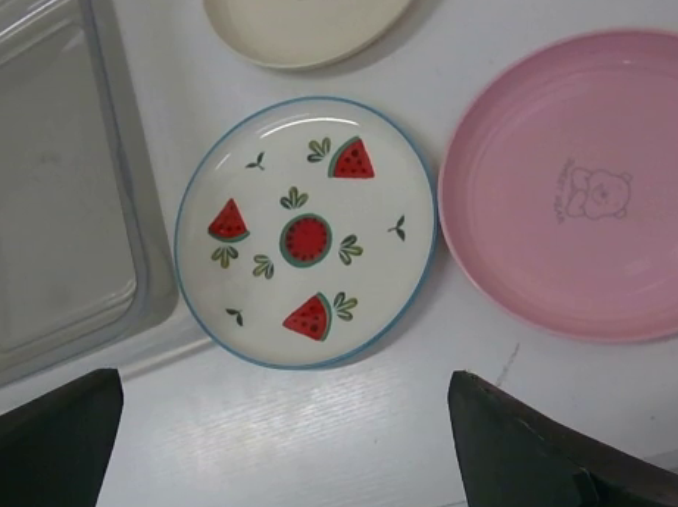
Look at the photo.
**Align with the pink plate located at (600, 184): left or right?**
Right

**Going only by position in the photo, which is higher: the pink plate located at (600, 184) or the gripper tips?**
The pink plate located at (600, 184)

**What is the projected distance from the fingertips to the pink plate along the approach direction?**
223 millimeters

